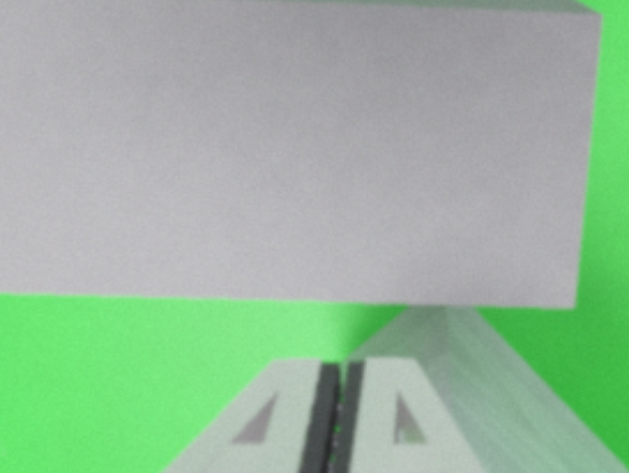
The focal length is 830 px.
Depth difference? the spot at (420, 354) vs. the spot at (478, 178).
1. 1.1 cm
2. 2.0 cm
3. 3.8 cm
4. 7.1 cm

3.

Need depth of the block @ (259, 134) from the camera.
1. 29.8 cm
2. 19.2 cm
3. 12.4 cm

3.

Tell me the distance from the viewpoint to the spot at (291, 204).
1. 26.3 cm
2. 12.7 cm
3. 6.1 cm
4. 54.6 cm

2.

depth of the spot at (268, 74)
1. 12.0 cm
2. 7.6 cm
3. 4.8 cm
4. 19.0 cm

1.

